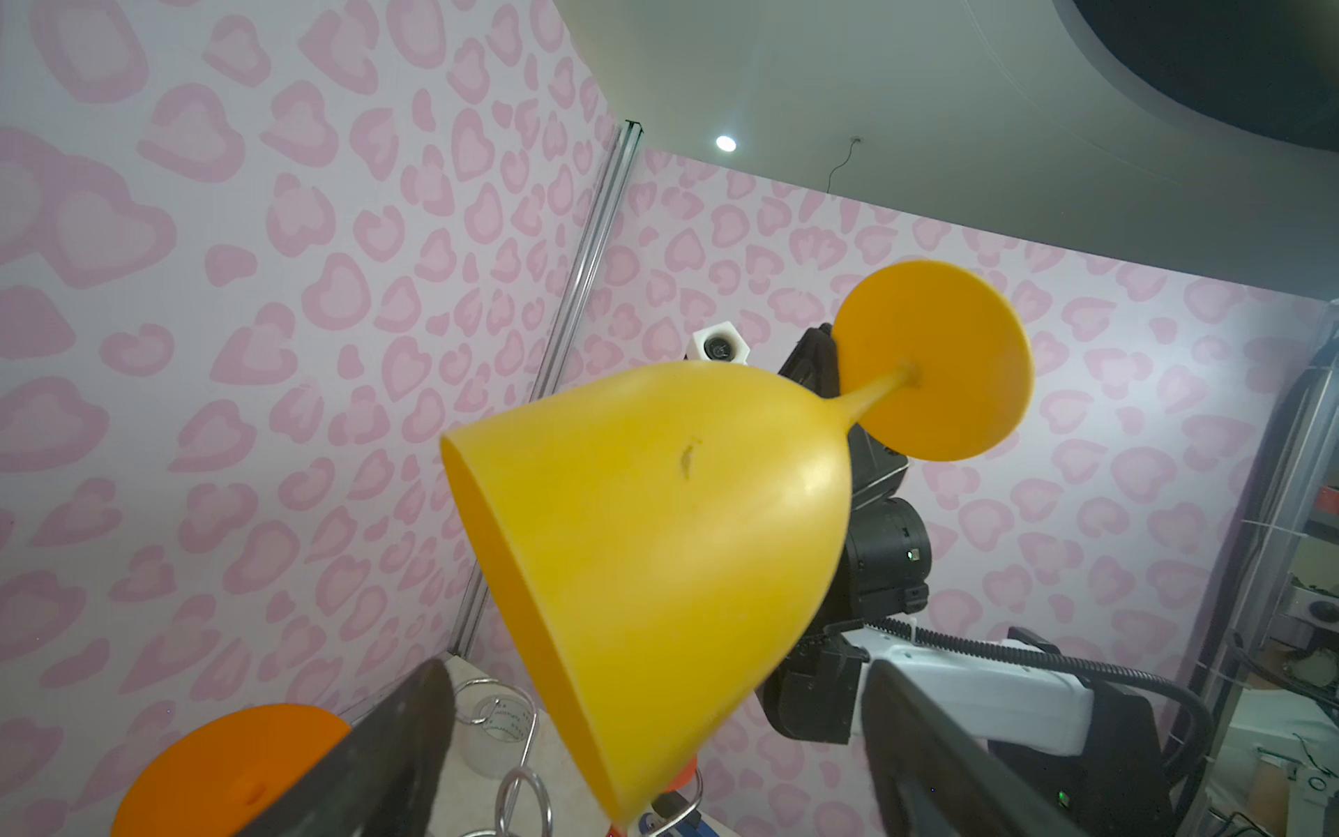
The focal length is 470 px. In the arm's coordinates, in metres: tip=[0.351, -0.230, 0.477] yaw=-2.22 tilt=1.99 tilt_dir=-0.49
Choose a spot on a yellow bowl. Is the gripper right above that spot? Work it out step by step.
Yellow bowl: at (667, 543)
Going straight down, the gripper lands at: (647, 689)
Gap right in the picture ≈ -0.006 m (measured parallel to the ground, though from here the point appears right of the landing spot)
Gap up in the picture ≈ -0.003 m
Picture right, in the arm's axes = (cos(yaw), sin(yaw)) = (cos(-2.22), sin(-2.22)) = (-0.605, -0.797)
Picture up, in the arm's axes = (-sin(yaw), cos(yaw)) = (0.797, -0.605)
Move = gap right × picture right + gap up × picture up = -0.006 × (-0.605, -0.797) + (-0.003) × (0.797, -0.605) = (0.001, 0.007) m
Target = tip + move = (0.351, -0.230) + (0.001, 0.007) = (0.352, -0.223) m
Length of the move = √(0.001² + 0.007²) = 0.007 m
Lined up (within 0.02 m)? 0.007 < 0.02, so yes
